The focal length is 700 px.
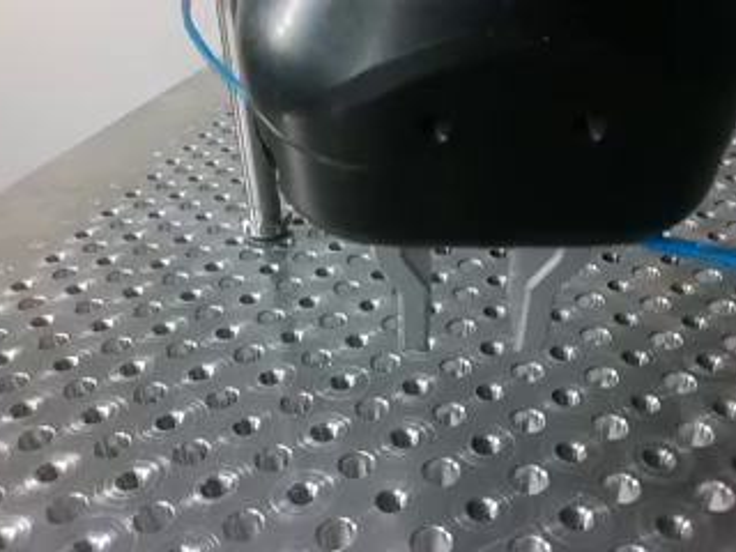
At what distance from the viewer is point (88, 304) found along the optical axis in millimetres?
237

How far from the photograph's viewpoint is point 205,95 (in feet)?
1.494

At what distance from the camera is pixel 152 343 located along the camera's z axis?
21.2 centimetres

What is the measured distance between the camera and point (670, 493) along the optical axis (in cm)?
14.9

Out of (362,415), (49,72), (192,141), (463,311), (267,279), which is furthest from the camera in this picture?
(49,72)

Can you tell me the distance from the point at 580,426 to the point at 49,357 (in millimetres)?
150

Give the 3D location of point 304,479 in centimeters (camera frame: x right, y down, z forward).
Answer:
(-1.4, 4.7, 16.0)

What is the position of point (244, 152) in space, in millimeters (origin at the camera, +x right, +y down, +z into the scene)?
(-44, -44, 257)

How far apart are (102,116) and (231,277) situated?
46.92 inches

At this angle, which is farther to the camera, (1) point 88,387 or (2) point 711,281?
(2) point 711,281

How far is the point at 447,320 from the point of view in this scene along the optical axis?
214 mm

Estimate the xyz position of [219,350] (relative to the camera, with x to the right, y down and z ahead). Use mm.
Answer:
(-43, 22, 207)

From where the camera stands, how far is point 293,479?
161 mm

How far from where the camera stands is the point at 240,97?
246 millimetres

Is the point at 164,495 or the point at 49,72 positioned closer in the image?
the point at 164,495

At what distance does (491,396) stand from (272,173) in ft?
0.414

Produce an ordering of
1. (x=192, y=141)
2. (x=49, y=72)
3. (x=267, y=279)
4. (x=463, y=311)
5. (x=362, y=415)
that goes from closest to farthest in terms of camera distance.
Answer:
1. (x=362, y=415)
2. (x=463, y=311)
3. (x=267, y=279)
4. (x=192, y=141)
5. (x=49, y=72)

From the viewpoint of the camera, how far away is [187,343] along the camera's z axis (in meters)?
0.213

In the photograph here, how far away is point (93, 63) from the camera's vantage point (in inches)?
49.89

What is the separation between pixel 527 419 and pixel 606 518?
0.117 ft

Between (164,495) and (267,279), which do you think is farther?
(267,279)

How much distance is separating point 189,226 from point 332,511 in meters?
0.163

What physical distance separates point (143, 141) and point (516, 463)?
29.0cm
